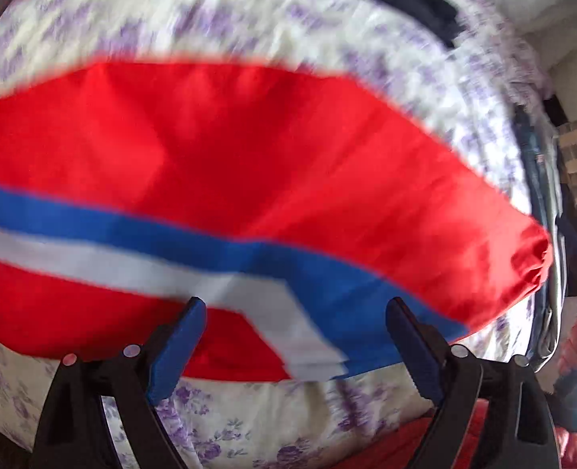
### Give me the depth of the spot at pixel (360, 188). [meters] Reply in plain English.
Its depth is about 0.145 meters.

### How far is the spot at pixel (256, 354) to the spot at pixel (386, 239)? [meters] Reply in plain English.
It's about 0.109 meters.

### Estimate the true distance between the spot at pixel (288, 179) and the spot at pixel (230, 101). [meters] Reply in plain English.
The distance is about 0.051 meters.

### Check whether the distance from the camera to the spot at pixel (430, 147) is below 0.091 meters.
no

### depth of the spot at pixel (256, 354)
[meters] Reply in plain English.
Approximately 0.117 meters.

